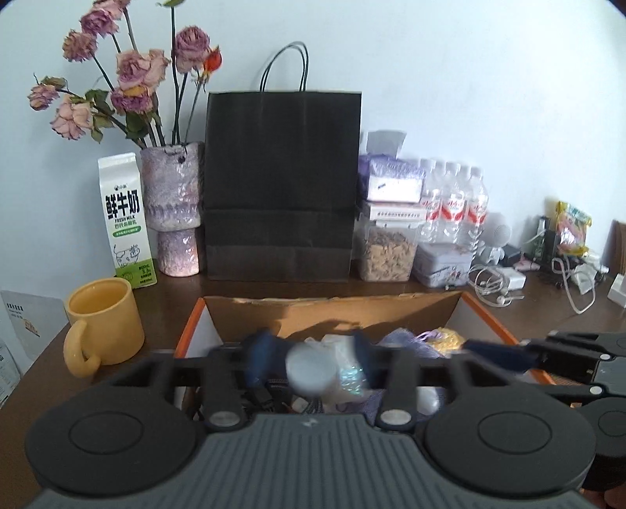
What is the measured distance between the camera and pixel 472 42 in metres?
0.455

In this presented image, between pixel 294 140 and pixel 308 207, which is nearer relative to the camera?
pixel 294 140

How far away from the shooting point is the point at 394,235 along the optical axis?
49.9 centimetres

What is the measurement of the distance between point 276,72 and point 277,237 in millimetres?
324

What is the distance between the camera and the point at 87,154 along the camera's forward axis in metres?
0.505

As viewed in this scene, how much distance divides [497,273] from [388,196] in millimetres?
298

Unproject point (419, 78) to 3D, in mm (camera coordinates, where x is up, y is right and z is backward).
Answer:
(383, 227, -496)

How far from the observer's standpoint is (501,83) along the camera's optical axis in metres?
0.494

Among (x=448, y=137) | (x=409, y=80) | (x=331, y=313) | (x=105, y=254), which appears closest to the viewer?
(x=331, y=313)

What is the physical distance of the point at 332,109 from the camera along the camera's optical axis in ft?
1.376

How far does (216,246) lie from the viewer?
1.631 ft

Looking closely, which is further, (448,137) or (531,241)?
(531,241)

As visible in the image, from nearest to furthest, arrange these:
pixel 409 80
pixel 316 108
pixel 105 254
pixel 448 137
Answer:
pixel 316 108 < pixel 409 80 < pixel 448 137 < pixel 105 254

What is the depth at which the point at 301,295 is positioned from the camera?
0.482 m

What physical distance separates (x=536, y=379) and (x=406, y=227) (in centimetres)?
33.0

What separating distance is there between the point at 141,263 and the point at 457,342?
0.498m

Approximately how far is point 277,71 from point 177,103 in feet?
0.703

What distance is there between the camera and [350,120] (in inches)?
16.58

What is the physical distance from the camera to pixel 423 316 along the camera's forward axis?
35.7 cm

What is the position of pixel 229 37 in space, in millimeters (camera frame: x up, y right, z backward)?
(450, -165, -443)

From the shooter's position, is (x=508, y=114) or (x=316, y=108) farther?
(x=508, y=114)

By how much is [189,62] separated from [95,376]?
434 millimetres

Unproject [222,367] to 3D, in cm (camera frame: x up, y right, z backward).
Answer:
(-3.4, -2.9, -8.6)
